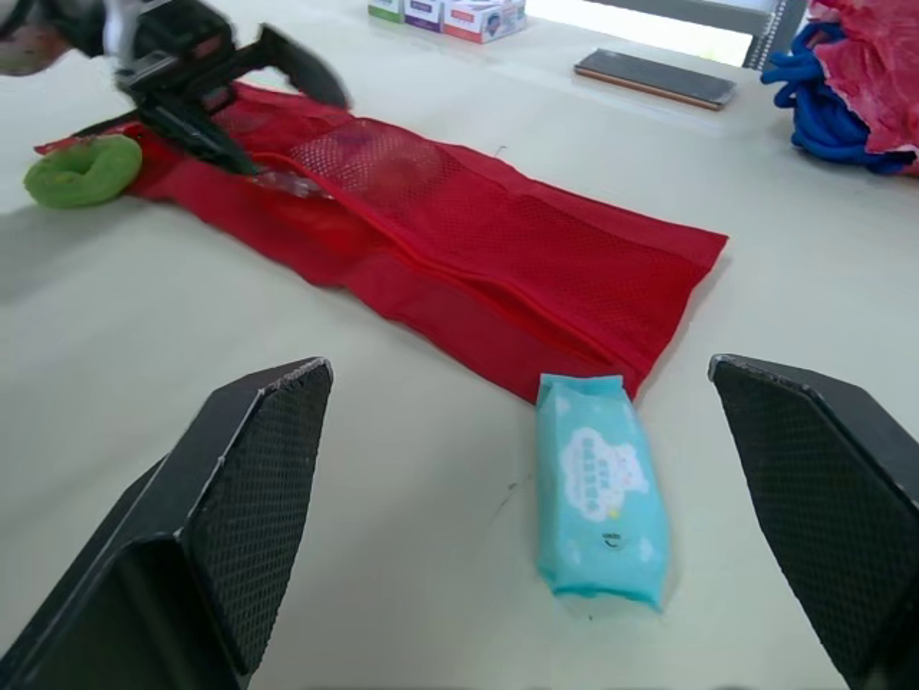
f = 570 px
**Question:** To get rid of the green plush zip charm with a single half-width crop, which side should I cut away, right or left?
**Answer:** left

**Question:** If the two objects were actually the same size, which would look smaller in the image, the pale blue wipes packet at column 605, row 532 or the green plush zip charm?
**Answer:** the green plush zip charm

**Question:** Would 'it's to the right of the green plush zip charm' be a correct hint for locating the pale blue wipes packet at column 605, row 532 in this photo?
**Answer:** yes

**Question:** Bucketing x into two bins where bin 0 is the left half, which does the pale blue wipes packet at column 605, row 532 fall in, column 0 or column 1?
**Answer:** column 1

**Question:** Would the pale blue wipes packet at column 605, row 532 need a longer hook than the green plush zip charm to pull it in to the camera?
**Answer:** no

